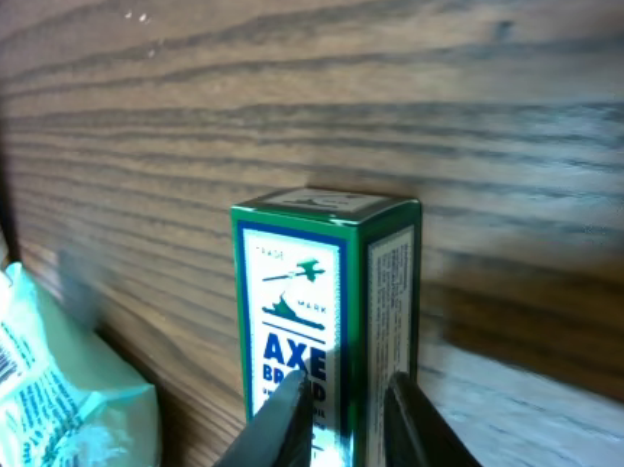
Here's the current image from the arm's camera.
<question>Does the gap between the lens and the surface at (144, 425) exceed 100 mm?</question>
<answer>yes</answer>
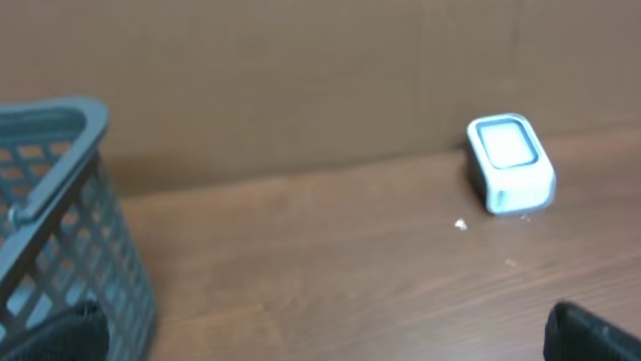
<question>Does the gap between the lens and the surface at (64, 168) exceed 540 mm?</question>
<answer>no</answer>
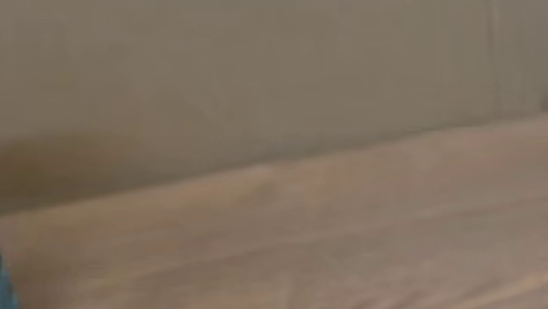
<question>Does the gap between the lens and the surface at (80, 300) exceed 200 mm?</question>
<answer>yes</answer>
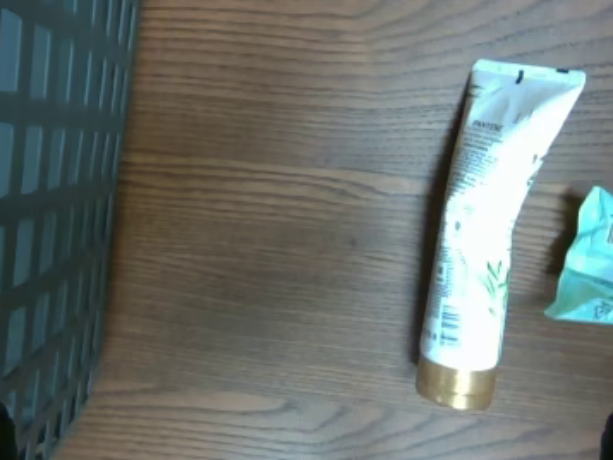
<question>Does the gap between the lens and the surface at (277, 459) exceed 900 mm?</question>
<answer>no</answer>
